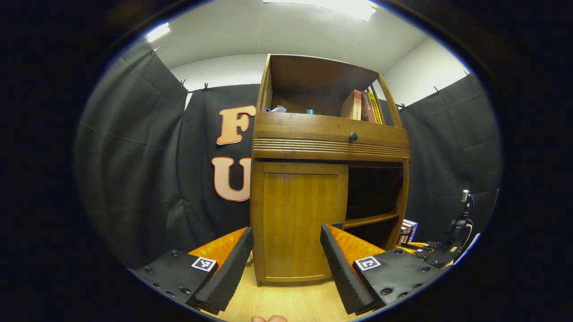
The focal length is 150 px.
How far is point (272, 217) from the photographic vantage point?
14.62 inches

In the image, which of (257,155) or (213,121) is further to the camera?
(213,121)

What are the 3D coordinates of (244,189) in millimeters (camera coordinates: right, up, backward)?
(-265, -194, -871)

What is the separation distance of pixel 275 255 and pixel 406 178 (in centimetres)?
53.8

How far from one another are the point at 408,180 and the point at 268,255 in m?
0.56

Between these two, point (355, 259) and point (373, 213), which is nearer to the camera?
point (355, 259)

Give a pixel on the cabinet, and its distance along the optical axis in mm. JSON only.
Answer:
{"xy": [331, 143], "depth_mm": 388}

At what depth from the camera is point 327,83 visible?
70.4 cm

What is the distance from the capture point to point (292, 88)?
79.4cm

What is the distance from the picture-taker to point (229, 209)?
2.848 ft

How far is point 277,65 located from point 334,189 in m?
0.71

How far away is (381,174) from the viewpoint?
1.842ft

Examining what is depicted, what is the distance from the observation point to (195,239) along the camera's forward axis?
2.442ft

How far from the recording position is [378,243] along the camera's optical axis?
47.4cm

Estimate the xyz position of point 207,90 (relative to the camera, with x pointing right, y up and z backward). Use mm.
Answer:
(-696, 725, -976)

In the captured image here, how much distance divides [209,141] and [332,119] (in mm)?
841

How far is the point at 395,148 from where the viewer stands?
1.291 feet

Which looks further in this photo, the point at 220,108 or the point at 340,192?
the point at 220,108

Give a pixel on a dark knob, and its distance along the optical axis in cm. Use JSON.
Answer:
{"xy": [353, 137], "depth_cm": 37.7}
